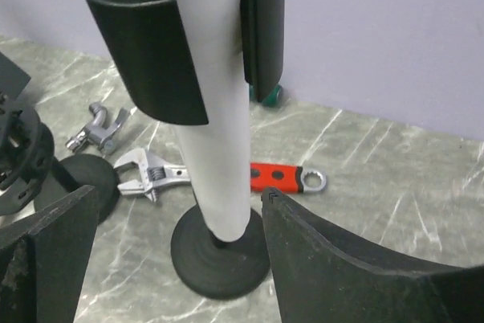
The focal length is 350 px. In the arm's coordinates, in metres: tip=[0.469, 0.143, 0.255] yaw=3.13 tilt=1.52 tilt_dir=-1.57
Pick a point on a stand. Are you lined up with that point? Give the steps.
Stand: at (172, 16)
Where the gripper would land if lowered straight down: (178, 194)
Error right in the picture: about 0.013 m
Error up in the picture: about -0.001 m
Picture right, in the arm's axes = (cos(yaw), sin(yaw)) = (cos(3.13), sin(3.13)) = (-1.000, 0.012)
Picture up, in the arm's axes = (-sin(yaw), cos(yaw)) = (-0.012, -1.000)
Move = error right * picture right + error up * picture up = 0.013 * (-1.000, 0.012) + (-0.001) * (-0.012, -1.000) = (-0.013, 0.001) m
Goal = tip + move = (0.469, 0.143) + (-0.013, 0.001) = (0.456, 0.144) m
Length of the move = sqrt((-0.013)^2 + 0.001^2) = 0.013 m
Lined up (within 0.02 m)? 0.013 < 0.02, so yes
